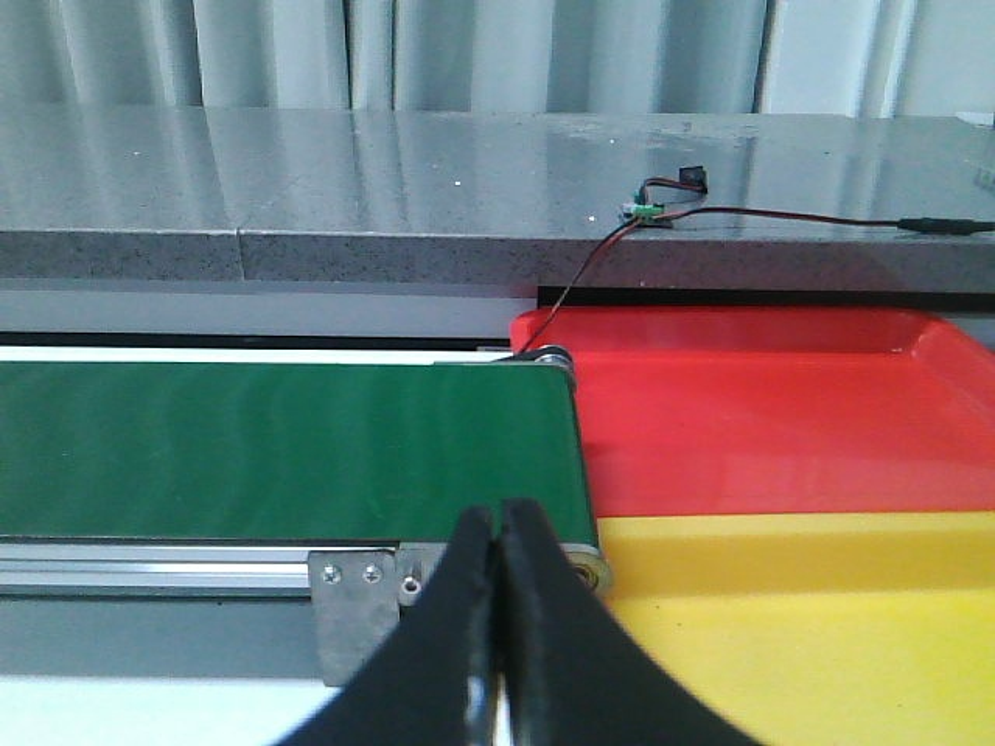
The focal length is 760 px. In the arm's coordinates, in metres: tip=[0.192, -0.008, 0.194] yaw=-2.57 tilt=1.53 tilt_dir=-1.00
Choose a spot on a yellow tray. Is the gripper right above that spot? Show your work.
Yellow tray: pixel (792, 620)
Where the gripper would land: below the image
Error right in the image ≈ 0.126 m
Error up in the image ≈ 0.177 m
Image right, in the arm's axes = (cos(yaw), sin(yaw)) = (cos(-2.57), sin(-2.57)) = (-0.841, -0.541)
Image up, in the arm's axes = (-sin(yaw), cos(yaw)) = (0.541, -0.841)
Move = error right * image right + error up * image up = 0.126 * (-0.841, -0.541) + 0.177 * (0.541, -0.841) = (-0.010, -0.217) m
Target = tip + move = (0.192, -0.008) + (-0.010, -0.217) = (0.182, -0.225) m
Distance to move = sqrt((-0.010)^2 + (-0.217)^2) = 0.217 m
Lined up (within 0.02 m)? 0.217 >= 0.02, so no
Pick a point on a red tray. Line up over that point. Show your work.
Red tray: pixel (747, 420)
Where the gripper would land: below the image
Error right in the image ≈ 0.158 m
Error up in the image ≈ 0.354 m
Image right, in the arm's axes = (cos(yaw), sin(yaw)) = (cos(-2.57), sin(-2.57)) = (-0.841, -0.541)
Image up, in the arm's axes = (-sin(yaw), cos(yaw)) = (0.541, -0.841)
Move = error right * image right + error up * image up = 0.158 * (-0.841, -0.541) + 0.354 * (0.541, -0.841) = (0.059, -0.383) m
Target = tip + move = (0.192, -0.008) + (0.059, -0.383) = (0.251, -0.391) m
Distance to move = sqrt(0.059^2 + (-0.383)^2) = 0.388 m
Lined up to begin with (within 0.02 m)? 0.388 >= 0.02, so no
